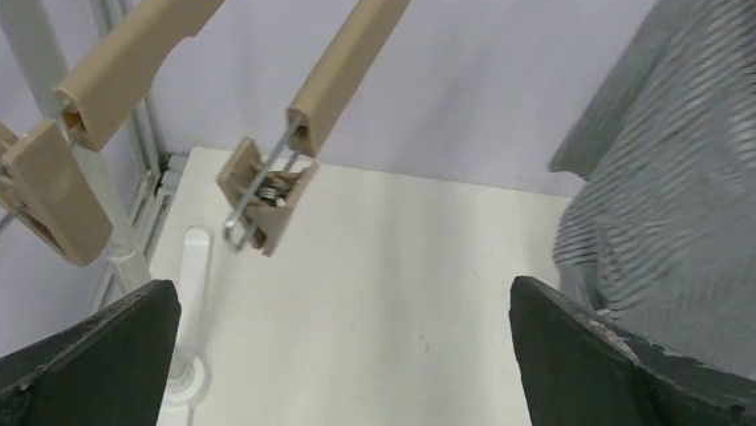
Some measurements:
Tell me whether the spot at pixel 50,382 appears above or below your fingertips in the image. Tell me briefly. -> The spot at pixel 50,382 appears below the fingertips in the image.
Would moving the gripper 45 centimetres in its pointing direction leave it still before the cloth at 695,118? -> No
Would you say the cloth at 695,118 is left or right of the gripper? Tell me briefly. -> To reach the cloth at 695,118, the hand has to go right.
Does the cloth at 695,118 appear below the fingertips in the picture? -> No.
